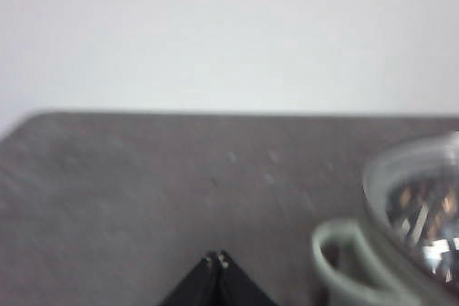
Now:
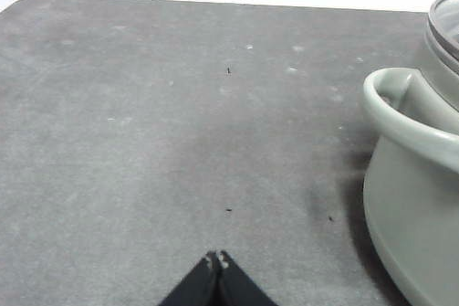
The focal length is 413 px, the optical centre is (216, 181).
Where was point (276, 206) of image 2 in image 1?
out of view
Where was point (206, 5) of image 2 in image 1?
[194, 117]
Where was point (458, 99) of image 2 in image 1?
[382, 255]
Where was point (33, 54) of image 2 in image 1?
[40, 173]
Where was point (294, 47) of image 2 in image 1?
[272, 157]
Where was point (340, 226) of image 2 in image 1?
out of view
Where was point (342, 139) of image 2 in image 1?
hidden
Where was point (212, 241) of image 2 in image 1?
out of view
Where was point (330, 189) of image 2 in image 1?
[305, 302]
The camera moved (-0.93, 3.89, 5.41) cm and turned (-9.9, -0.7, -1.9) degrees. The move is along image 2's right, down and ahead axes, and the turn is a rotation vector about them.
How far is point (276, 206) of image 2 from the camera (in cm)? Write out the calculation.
In image 1: out of view, so can't triangulate
Depth by eye: about 30.6 cm
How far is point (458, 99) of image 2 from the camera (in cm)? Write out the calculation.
In image 1: (382, 255)
Lens distortion: small
With the camera's turn undone = (382, 255) rotated by (9.9, 0.7, 1.9) degrees = (384, 189)
Shift in y = 189 - 99 = 90 px
Pixels from centre = 189 - 181 = 8 px
Depth = (focal length * move down - pixels from centre * move ahead) / shift = (413 * 3.89 - 8 * 5.41) / 90 = (1606.57 - 43.28) / 90 = 1563.29 / 90 = 17.4 cm
